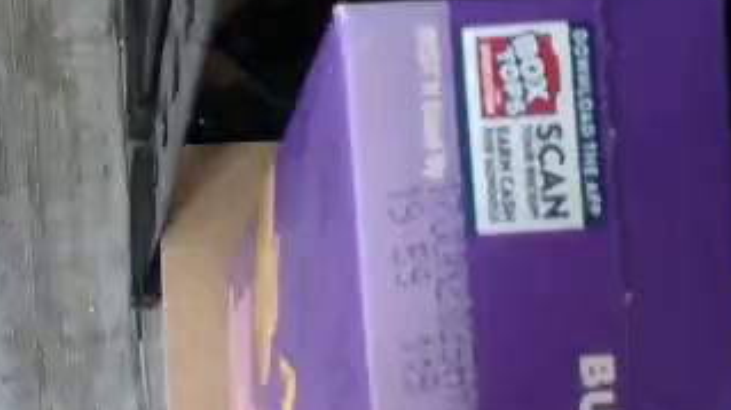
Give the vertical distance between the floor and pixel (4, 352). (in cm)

Its height is 0.0 cm.

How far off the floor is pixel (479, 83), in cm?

It's 27.6 cm up.

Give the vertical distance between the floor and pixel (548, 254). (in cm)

It's 27.6 cm up.

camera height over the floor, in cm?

The camera is at 42.9 cm.

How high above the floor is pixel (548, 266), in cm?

Its height is 27.6 cm.

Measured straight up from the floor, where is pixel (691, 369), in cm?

It's 27.7 cm up.

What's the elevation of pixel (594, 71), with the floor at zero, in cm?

Its height is 27.7 cm.

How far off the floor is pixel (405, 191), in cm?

Its height is 27.5 cm.

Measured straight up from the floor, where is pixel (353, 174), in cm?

Its height is 27.3 cm.

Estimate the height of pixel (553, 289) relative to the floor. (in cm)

Its height is 27.6 cm.

